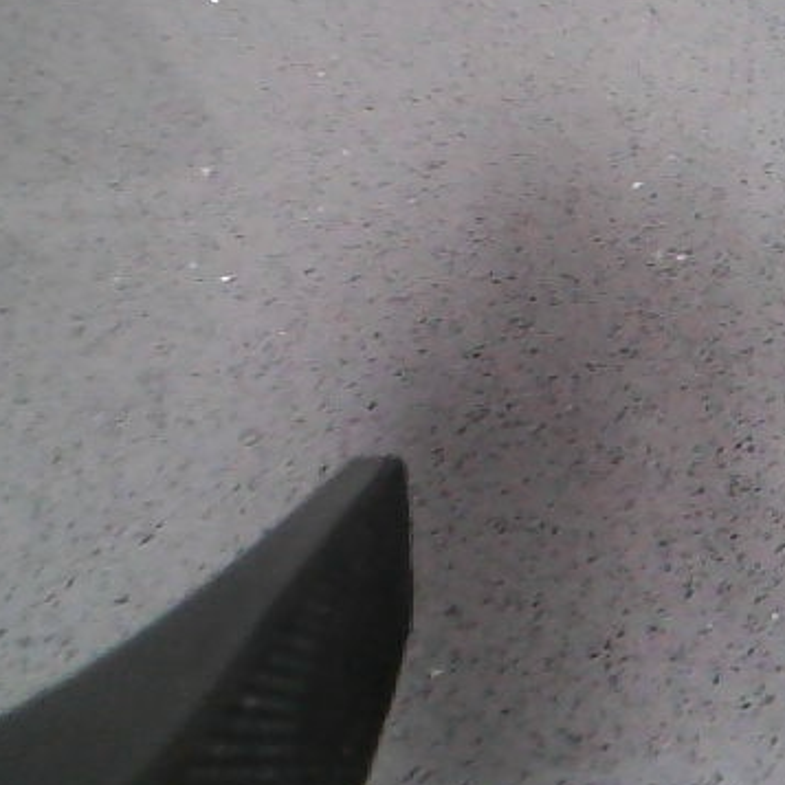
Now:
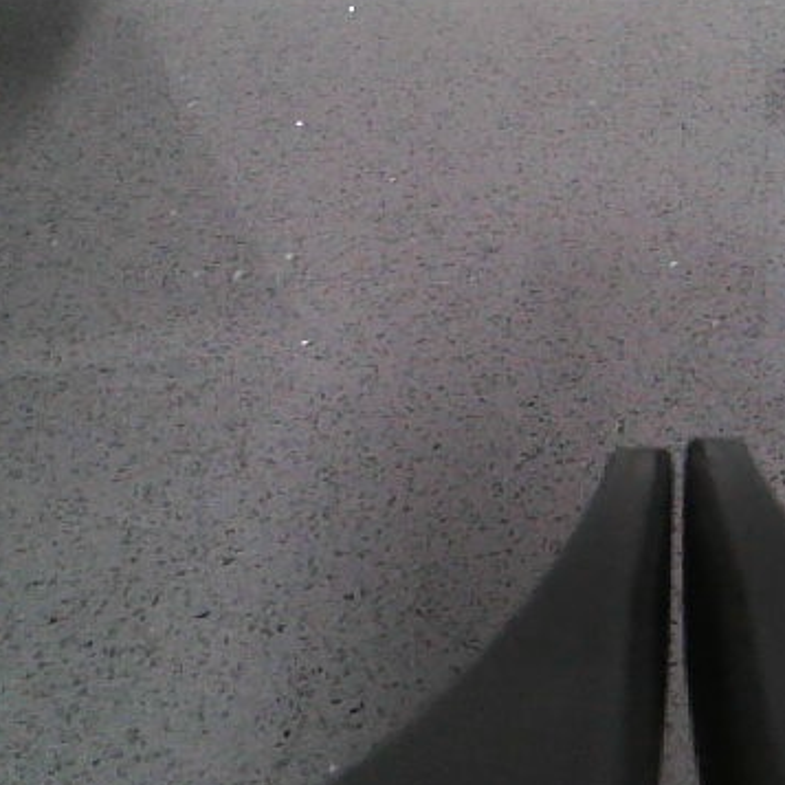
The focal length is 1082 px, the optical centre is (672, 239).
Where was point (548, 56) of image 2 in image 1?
out of view
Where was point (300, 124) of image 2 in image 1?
[214, 1]
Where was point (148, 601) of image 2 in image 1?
[61, 587]
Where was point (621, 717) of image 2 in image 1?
on the gripper
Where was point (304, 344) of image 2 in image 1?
[224, 280]
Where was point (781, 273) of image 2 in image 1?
[756, 197]
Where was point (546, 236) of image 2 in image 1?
[495, 148]
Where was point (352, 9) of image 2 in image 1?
out of view
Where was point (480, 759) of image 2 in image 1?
on the gripper
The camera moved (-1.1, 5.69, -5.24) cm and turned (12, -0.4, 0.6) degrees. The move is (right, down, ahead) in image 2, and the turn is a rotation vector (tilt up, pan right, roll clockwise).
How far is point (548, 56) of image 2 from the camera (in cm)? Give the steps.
Same point in image 1: out of view, so can't triangulate
Depth ~ 58.9 cm
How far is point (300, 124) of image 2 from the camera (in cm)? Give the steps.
Same point in image 1: (214, 1)
Lens distortion: small
Corrected for the turn = (214, 1) rotated by (-12, 0.4, -0.6) degrees = (232, 236)
Shift in y = 236 - 124 = 112 px
Pixels from centre = 236 - 239 = -3 px
Depth = (focal length * move down - pixels from centre * move ahead) / shift = (1082 * 5.69 - (-3) * (-5.24)) / 112 = (6156.58 - 15.72) / 112 = 6140.86 / 112 = 54.8 cm
